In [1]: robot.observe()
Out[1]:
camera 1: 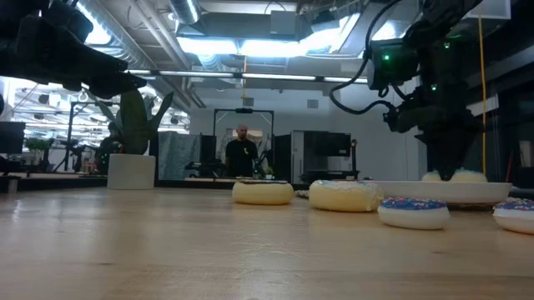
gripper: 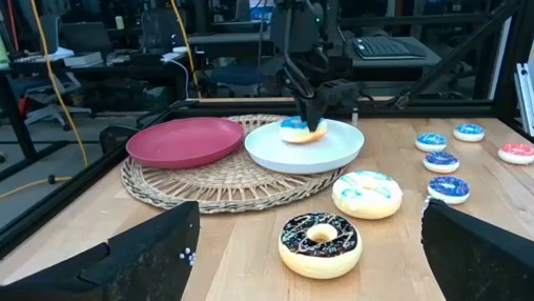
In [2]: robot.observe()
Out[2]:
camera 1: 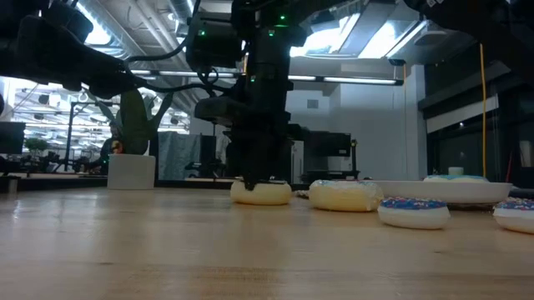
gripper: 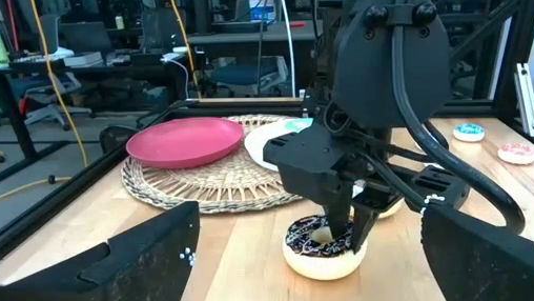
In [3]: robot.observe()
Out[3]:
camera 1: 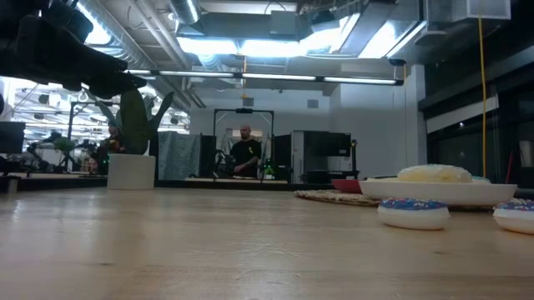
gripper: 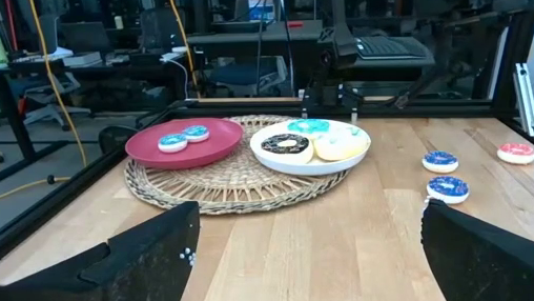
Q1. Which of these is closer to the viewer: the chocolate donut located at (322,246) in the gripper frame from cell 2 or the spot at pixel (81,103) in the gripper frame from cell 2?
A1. chocolate donut located at (322,246) in the gripper frame from cell 2

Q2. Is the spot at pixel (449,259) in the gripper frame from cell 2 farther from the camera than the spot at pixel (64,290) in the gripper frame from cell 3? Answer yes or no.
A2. Yes.

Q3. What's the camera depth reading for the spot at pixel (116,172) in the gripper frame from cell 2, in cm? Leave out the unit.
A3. 55.3

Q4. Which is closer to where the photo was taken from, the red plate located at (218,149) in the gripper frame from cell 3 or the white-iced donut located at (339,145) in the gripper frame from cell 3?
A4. white-iced donut

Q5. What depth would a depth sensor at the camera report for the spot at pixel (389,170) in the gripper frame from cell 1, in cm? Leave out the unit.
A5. 50.2

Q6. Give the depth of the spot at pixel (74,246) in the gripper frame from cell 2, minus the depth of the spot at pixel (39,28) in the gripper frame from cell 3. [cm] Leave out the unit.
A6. -156.9

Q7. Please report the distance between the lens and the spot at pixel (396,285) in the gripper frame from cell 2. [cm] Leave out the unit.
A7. 30.1

